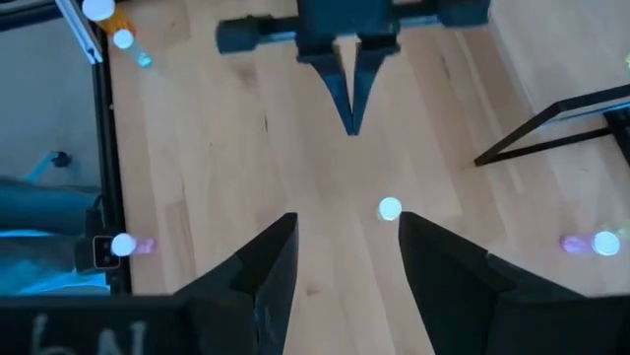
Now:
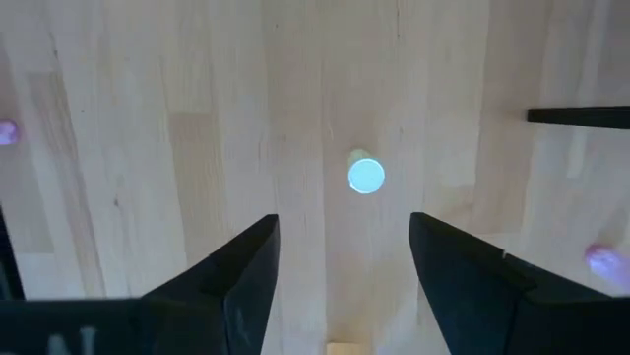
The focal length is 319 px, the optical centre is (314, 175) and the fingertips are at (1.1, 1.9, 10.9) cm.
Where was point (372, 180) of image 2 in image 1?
[393, 210]
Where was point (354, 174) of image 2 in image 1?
[382, 208]
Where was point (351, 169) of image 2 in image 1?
[380, 206]
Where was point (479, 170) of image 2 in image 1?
[461, 203]
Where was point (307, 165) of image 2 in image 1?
[350, 224]
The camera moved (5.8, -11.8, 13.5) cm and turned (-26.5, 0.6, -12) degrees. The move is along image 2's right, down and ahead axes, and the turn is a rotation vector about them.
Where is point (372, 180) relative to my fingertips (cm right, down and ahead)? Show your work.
Match in image 1: (393, 210)
Lens distortion: small
Corrected for the turn = (393, 210) rotated by (26.5, -0.6, 12) degrees = (400, 75)
Disparity in y = 75 - 180 = -105 px
Pixels from centre = 75 - 175 = -100 px
Depth = (focal length * move down - pixels from centre * move ahead) / disparity = (319 * (-11.8) - (-100) * 13.5) / (-105) = (-3764.2 - (-1350)) / (-105) = -2414.2 / (-105) = 23.0 cm
Right of the camera = (x - centre x) * depth / focal length = (372 - 314) * 23.0 / 319 = 4.2 cm
Down from the camera = (y - centre y) * depth / focal length = (180 - 175) * 23.0 / 319 = 0.4 cm
Offset = (right, down, depth) - fingertips = (4.2, 0.4, 23.0) - (1.1, 1.9, 10.9) = (3.1, -1.5, 12.1) cm
Between the fingers? no
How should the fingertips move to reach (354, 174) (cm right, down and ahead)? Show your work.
Match in image 1: (382, 208)
Lens distortion: small
Corrected for the turn = (382, 208) rotated by (26.5, -0.6, 12) degrees = (389, 71)
Disparity in y = 71 - 174 = -103 px
Pixels from centre = 71 - 175 = -104 px
Depth = (focal length * move down - pixels from centre * move ahead) / disparity = (319 * (-11.8) - (-104) * 13.5) / (-103) = (-3764.2 - (-1404)) / (-103) = -2360.2 / (-103) = 22.9 cm
Right of the camera = (x - centre x) * depth / focal length = (354 - 314) * 22.9 / 319 = 2.9 cm
Down from the camera = (y - centre y) * depth / focal length = (174 - 175) * 22.9 / 319 = -0.1 cm
Offset = (right, down, depth) - fingertips = (2.9, -0.1, 22.9) - (1.1, 1.9, 10.9) = (1.8, -2.0, 12.0) cm
Between the fingers? no
